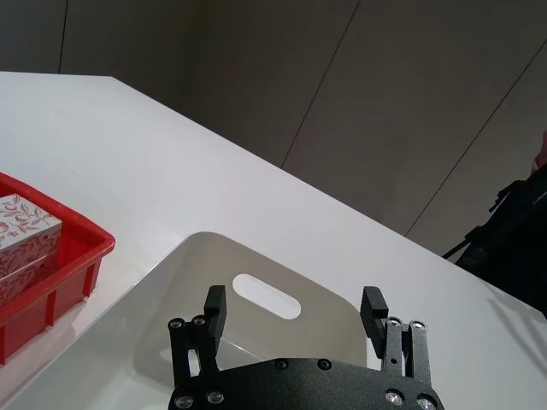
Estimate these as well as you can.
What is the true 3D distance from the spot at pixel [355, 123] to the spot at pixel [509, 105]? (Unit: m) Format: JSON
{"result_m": 1.36}
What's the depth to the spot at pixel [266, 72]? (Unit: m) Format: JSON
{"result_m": 3.53}
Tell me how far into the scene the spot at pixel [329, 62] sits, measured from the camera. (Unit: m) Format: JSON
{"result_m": 3.29}
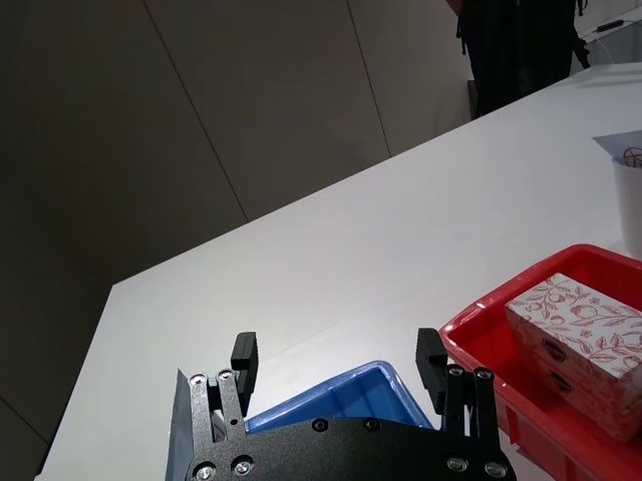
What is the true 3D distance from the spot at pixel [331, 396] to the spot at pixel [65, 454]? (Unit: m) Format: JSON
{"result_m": 0.44}
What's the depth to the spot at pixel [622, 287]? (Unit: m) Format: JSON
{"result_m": 0.36}
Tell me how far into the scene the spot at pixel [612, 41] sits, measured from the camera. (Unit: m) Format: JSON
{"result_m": 2.31}
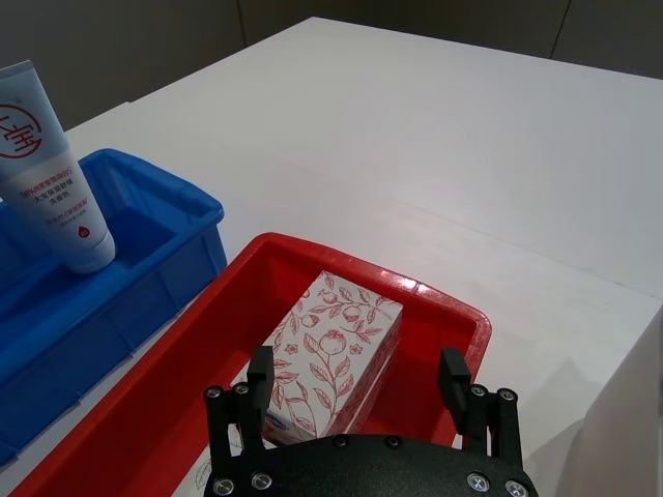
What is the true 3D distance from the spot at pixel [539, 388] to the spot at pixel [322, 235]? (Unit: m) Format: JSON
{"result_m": 0.25}
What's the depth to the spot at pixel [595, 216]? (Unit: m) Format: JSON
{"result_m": 0.46}
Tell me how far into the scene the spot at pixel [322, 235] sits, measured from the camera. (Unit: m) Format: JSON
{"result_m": 0.44}
